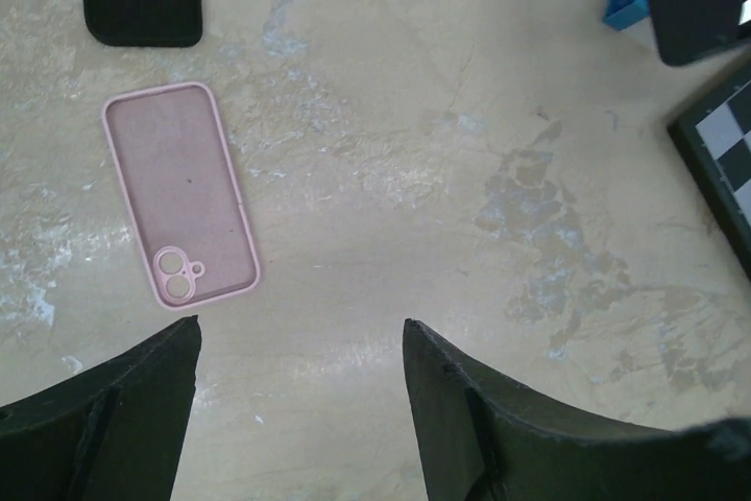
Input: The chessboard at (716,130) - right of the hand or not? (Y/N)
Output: Y
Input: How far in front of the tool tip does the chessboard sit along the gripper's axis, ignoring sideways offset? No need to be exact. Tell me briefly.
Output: 252 mm ahead.
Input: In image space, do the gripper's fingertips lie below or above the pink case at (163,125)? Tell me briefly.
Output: The gripper's fingertips appear below the pink case at (163,125) in the photo.
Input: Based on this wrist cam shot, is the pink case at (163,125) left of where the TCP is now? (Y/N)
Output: Y
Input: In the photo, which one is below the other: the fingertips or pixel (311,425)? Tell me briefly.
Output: Pixel (311,425) appears below the fingertips in the photo.
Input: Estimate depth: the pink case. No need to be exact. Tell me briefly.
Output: I'd say 315 mm.
